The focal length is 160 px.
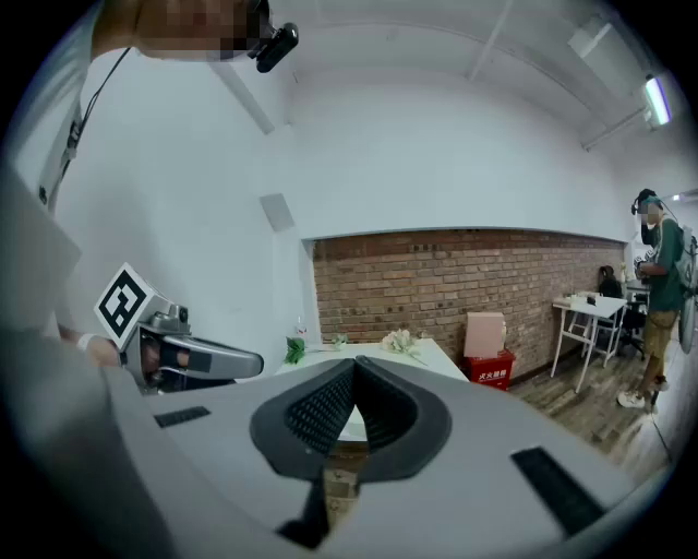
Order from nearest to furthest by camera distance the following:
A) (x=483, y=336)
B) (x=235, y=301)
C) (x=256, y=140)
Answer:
1. (x=235, y=301)
2. (x=256, y=140)
3. (x=483, y=336)

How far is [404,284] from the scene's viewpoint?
43.80 inches

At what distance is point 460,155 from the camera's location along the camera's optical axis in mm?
900

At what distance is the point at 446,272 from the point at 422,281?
0.193 metres

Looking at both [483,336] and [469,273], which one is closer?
[483,336]

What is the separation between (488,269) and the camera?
3.442ft

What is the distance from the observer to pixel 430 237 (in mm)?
1081

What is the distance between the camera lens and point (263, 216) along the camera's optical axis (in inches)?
33.59

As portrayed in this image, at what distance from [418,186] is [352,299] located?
0.880 meters

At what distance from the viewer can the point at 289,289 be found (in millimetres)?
978

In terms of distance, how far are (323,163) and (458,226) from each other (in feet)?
3.242

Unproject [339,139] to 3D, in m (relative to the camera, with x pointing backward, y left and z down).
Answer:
(-0.959, 0.081, -1.001)

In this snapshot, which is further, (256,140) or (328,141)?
(328,141)

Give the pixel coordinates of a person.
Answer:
(659, 295)

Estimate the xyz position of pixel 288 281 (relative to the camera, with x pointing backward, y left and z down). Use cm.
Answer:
(-97.2, 38.3, 0.5)

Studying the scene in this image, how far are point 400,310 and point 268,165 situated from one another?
1.293 meters

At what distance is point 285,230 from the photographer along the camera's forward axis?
0.957 meters

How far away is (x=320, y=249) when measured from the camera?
1.159 m
